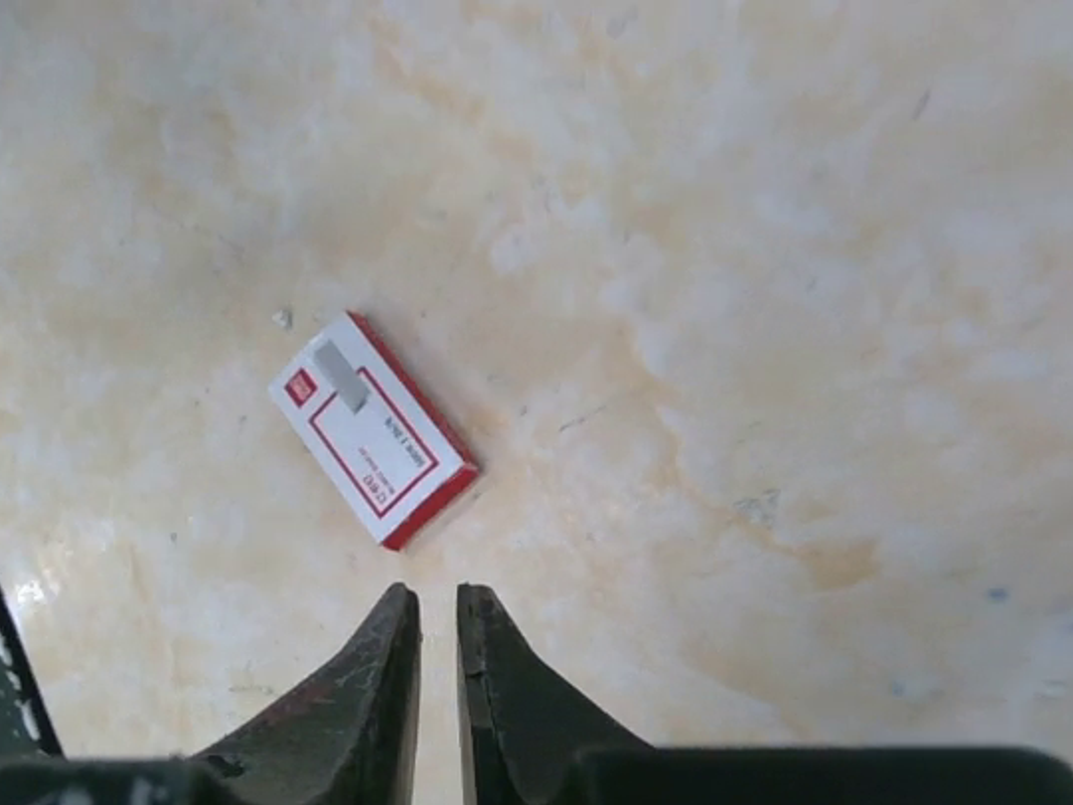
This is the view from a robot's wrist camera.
what length is the white-and-red box
Measure in inches. -> About 3 in.
Is the white-and-red box more than 0.67 in wide, edge to edge? -> Yes
depth of the white-and-red box
Measure in inches. -> The white-and-red box sits about 11 in away.
